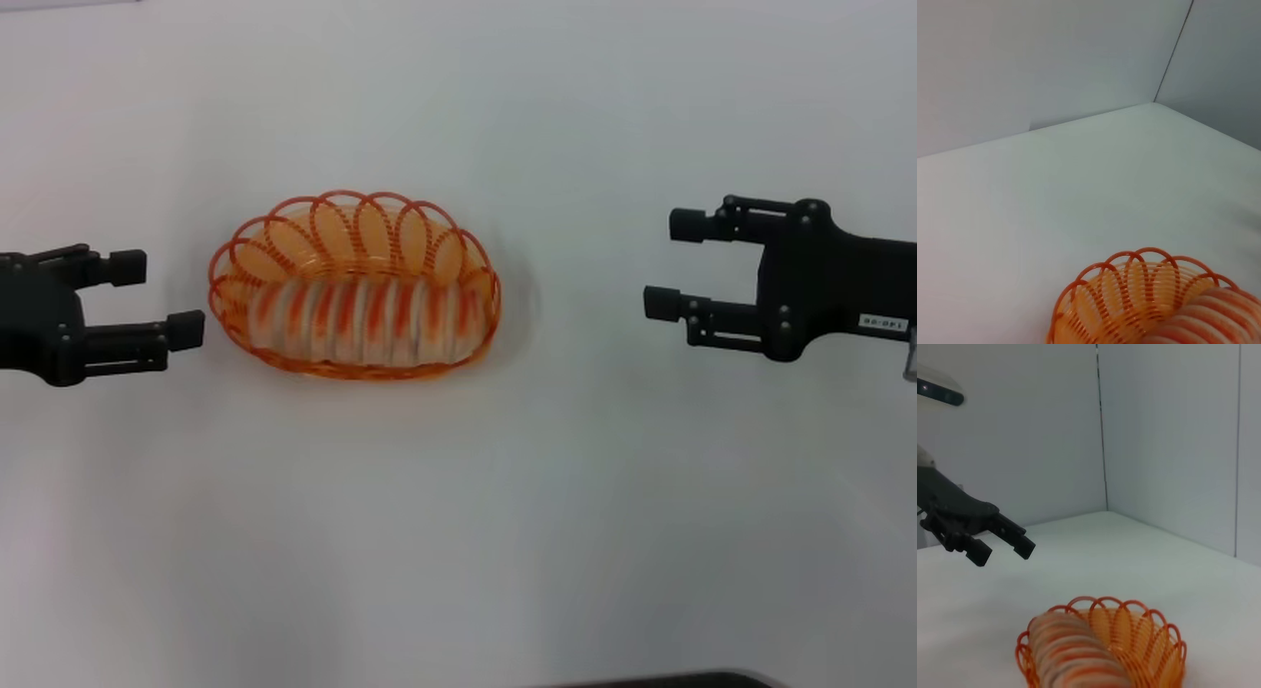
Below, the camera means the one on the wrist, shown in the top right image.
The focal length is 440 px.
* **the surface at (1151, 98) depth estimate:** 34.1 in
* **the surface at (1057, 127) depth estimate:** 25.0 in
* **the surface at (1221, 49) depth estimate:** 32.9 in
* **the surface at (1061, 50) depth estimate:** 21.9 in
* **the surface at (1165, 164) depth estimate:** 24.7 in
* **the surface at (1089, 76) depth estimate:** 25.2 in
